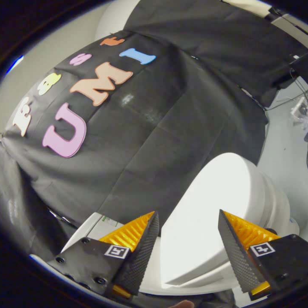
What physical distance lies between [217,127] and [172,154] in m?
0.345

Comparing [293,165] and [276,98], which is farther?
[276,98]

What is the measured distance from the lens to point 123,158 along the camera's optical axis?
714 millimetres

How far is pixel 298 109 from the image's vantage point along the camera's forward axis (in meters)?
0.465

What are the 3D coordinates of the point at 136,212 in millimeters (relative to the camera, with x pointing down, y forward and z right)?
(339, 666, -105)

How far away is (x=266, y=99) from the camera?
32.98 inches

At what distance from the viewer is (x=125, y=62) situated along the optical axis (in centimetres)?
76.7

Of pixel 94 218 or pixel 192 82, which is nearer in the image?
pixel 94 218

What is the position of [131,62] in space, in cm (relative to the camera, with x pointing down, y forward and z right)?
(-71.9, 77.3, -20.9)

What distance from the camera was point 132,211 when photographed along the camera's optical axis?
666 mm

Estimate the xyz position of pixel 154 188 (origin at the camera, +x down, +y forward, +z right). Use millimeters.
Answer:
(198, 694, -6)

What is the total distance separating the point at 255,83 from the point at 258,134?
52.9 cm

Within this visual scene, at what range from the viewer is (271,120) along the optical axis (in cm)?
81.0

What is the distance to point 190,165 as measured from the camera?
726 millimetres

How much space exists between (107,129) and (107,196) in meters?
0.399

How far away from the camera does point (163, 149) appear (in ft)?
2.399

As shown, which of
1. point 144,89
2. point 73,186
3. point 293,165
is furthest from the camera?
point 144,89

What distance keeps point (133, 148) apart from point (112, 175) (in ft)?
0.627

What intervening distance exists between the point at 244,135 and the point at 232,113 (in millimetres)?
196

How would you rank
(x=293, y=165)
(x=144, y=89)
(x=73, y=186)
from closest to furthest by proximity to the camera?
(x=293, y=165)
(x=73, y=186)
(x=144, y=89)

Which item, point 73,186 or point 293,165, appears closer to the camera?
point 293,165

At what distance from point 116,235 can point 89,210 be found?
701 millimetres

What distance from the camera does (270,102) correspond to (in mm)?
832
